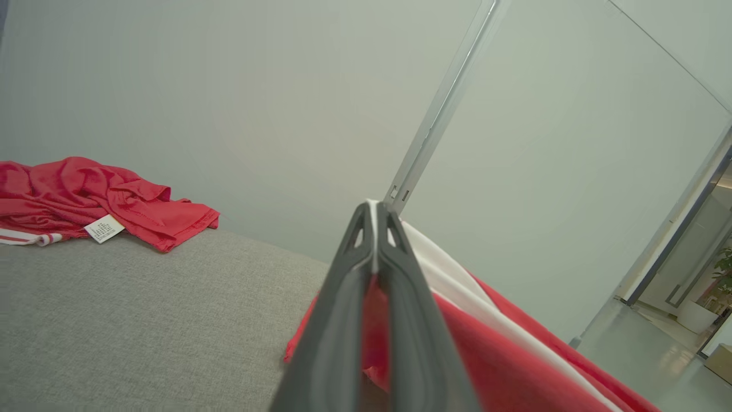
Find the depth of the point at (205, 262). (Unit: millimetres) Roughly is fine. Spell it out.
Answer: Three hundred sixty-six millimetres
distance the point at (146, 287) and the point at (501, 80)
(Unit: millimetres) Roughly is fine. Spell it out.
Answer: Eight hundred ninety millimetres
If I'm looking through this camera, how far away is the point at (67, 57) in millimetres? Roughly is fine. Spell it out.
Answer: Five hundred eighty-seven millimetres
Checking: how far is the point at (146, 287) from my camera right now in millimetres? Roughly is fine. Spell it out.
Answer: Two hundred eighty-nine millimetres
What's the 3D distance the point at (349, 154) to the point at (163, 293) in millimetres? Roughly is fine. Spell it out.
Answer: Five hundred forty-six millimetres
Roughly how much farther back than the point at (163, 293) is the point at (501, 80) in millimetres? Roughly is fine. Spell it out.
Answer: Four hundred eighty millimetres
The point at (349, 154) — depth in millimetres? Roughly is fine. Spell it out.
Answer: Seven hundred sixty-one millimetres
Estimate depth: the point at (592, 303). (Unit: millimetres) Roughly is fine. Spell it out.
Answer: One thousand eighty-five millimetres
